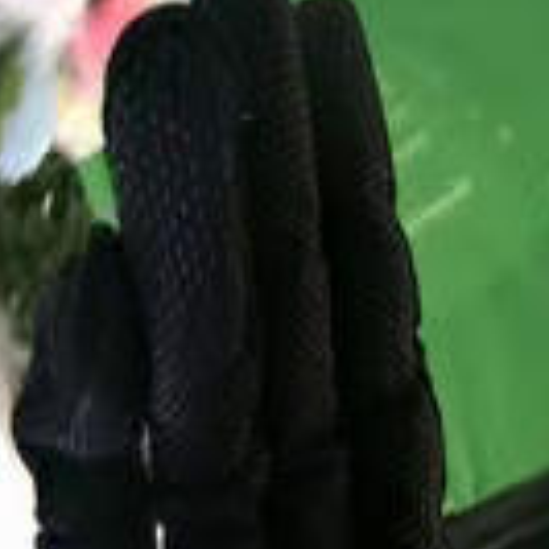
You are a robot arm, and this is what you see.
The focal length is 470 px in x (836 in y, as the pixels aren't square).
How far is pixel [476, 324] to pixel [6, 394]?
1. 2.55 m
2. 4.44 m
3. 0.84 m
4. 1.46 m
1.
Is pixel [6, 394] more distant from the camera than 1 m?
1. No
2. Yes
2.
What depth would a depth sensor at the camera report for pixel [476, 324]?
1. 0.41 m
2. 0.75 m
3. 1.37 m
3.
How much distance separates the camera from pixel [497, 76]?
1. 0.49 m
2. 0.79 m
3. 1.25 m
3.
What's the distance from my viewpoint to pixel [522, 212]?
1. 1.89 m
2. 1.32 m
2.
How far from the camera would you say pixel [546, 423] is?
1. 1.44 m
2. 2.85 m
1.
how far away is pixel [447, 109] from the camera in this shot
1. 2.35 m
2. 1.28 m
2.
